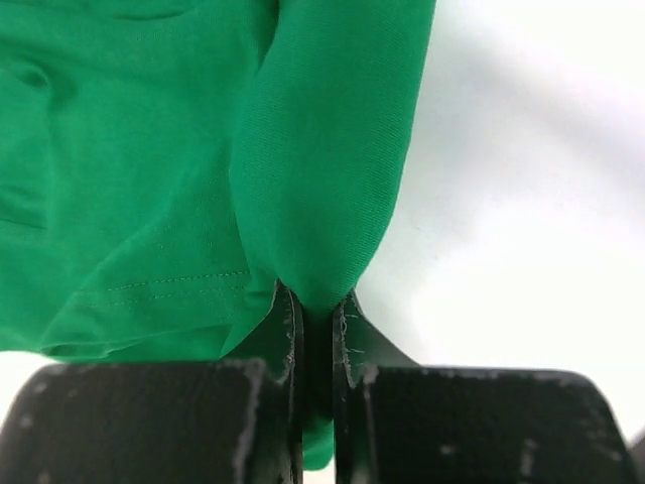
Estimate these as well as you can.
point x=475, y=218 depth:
15.2 cm
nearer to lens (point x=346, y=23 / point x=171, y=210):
point x=346, y=23
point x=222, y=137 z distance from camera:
15.8 cm
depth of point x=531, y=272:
15.0 cm
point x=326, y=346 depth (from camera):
9.5 cm
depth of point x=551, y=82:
14.0 cm
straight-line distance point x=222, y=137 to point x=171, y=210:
3.6 cm
